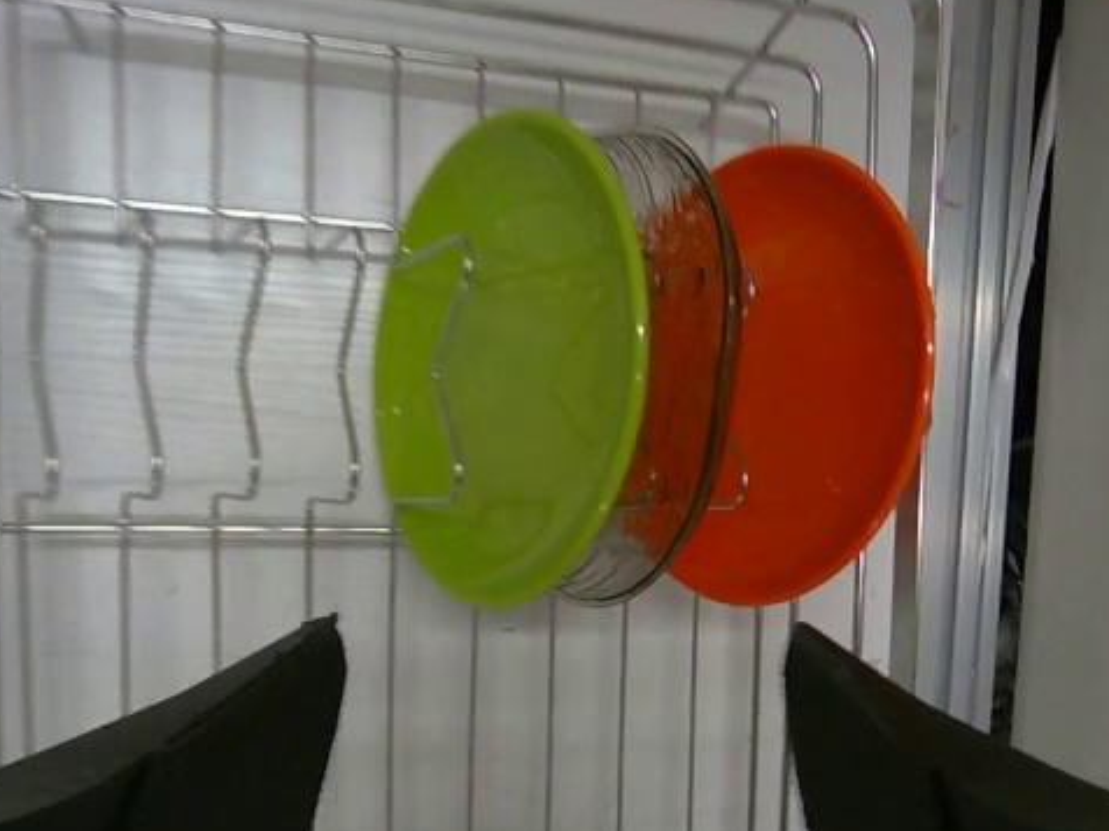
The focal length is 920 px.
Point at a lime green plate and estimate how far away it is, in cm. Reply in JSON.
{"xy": [509, 417], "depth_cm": 27.2}
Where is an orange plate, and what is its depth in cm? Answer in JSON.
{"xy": [835, 375], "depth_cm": 27.7}
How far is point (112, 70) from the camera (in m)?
0.315
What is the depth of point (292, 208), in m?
0.336
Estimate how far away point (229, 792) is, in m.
0.102
